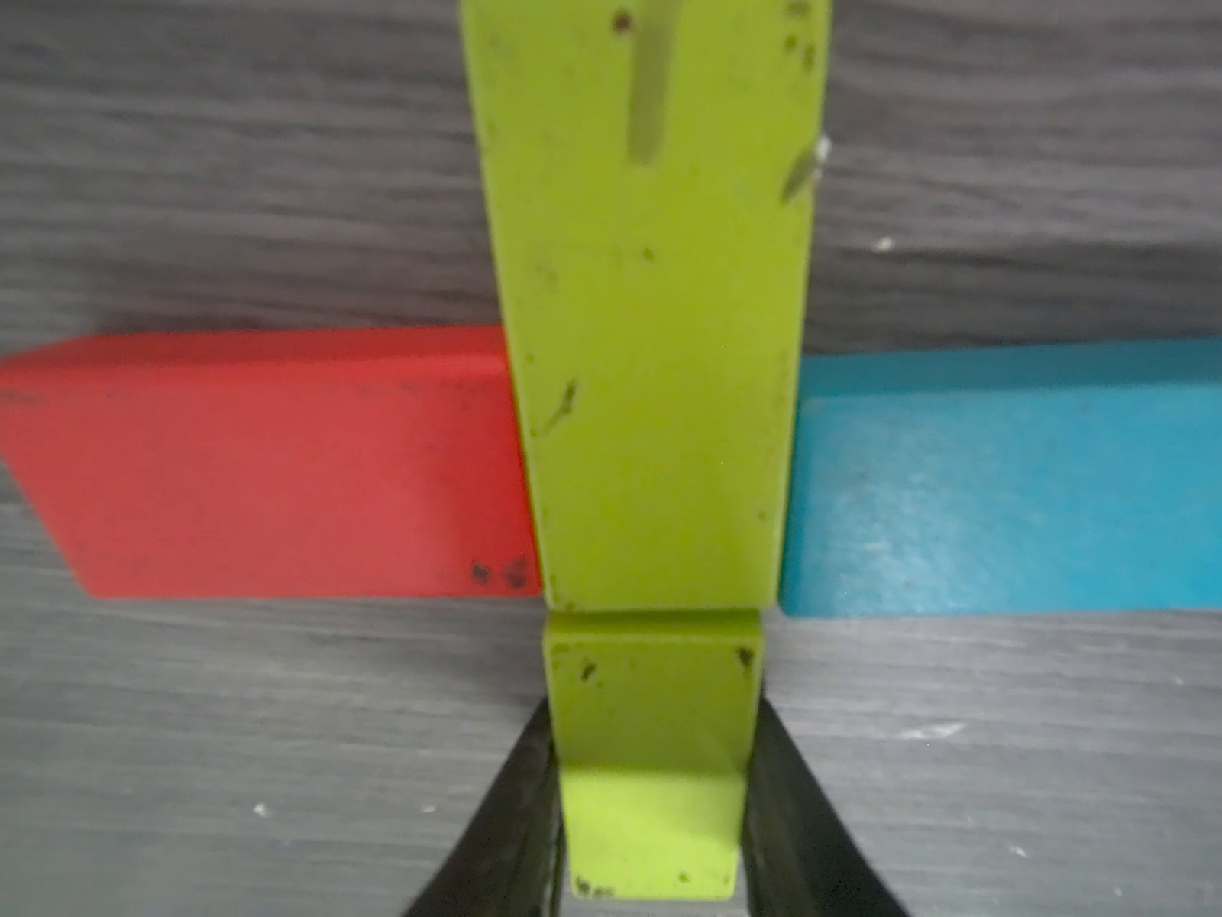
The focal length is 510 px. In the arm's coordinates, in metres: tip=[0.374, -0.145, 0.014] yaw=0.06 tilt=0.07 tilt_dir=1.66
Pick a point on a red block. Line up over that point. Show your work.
Red block: pixel (254, 468)
Spot straight below the gripper: (644, 732)
Gap right in the image ≈ -0.046 m
Gap up in the image ≈ 0.058 m
Image right, in the arm's axes = (cos(yaw), sin(yaw)) = (cos(0.06), sin(0.06)) = (0.998, 0.060)
Image up, in the arm's axes = (-sin(yaw), cos(yaw)) = (-0.060, 0.998)
Move = gap right × image right + gap up × image up = -0.046 × (0.998, 0.060) + 0.058 × (-0.060, 0.998) = (-0.049, 0.055) m
Goal = tip + move = (0.374, -0.145) + (-0.049, 0.055) = (0.325, -0.090) m
Distance to move = √((-0.049)² + 0.055²) = 0.074 m
Lined up before moving (within 0.02 m)? 0.074 ≥ 0.02, so no
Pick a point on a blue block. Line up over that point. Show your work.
Blue block: pixel (1049, 483)
Spot straight below the gripper: (644, 732)
Gap right in the image ≈ 0.045 m
Gap up in the image ≈ 0.056 m
Image right, in the arm's axes = (cos(yaw), sin(yaw)) = (cos(0.06), sin(0.06)) = (0.998, 0.060)
Image up, in the arm's axes = (-sin(yaw), cos(yaw)) = (-0.060, 0.998)
Move = gap right × image right + gap up × image up = 0.045 × (0.998, 0.060) + 0.056 × (-0.060, 0.998) = (0.042, 0.059) m
Goal = tip + move = (0.374, -0.145) + (0.042, 0.059) = (0.416, -0.086) m
Distance to move = √(0.042² + 0.059²) = 0.072 m
Lined up before moving (within 0.02 m)? 0.072 ≥ 0.02, so no
